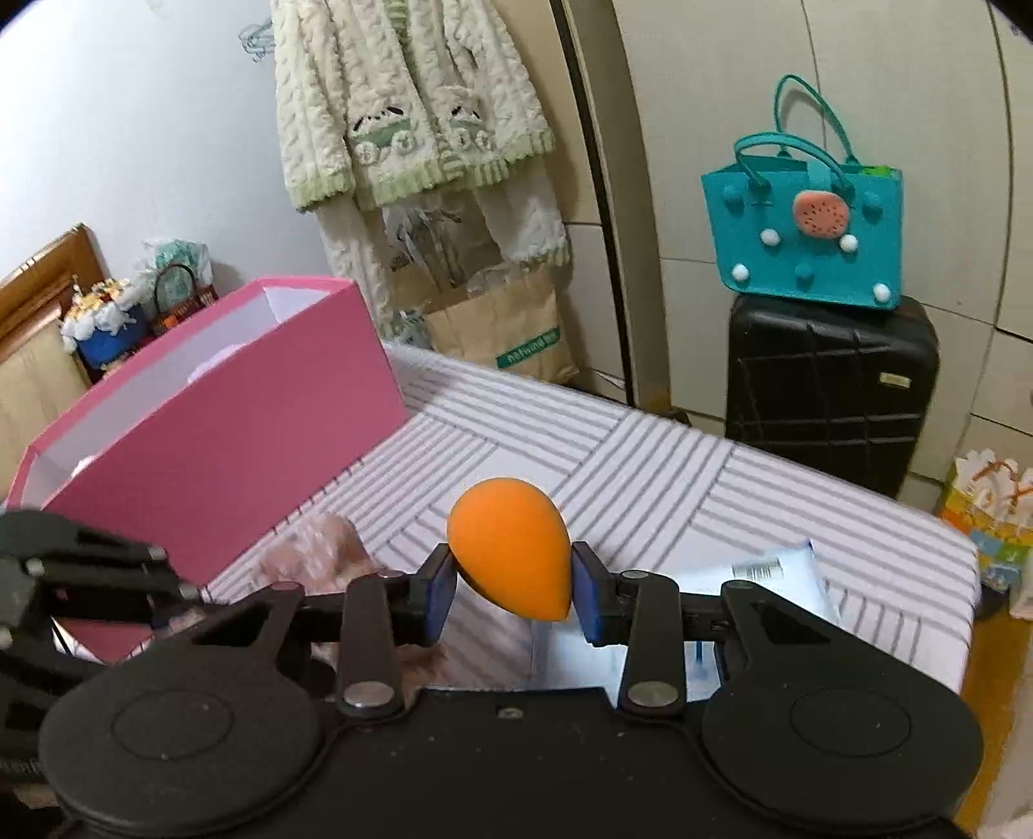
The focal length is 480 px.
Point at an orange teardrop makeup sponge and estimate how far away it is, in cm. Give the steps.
Location: (507, 534)
Edges: (509, 478), (509, 610)
Size in pixels = 610 - 478 = 132 px
Physical size ~ 4.2 cm
Distance from the camera = focal length * physical size / size in pixels = 480 * 4.2 / 132 = 15.3 cm
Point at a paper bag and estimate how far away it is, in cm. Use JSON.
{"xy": [507, 327], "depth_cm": 106.4}
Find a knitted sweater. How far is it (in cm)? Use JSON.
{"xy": [396, 97], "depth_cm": 70.3}
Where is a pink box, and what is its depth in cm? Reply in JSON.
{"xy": [217, 429], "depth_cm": 22.9}
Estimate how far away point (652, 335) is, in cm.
118.3
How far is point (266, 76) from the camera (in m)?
0.966
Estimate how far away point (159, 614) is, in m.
0.117
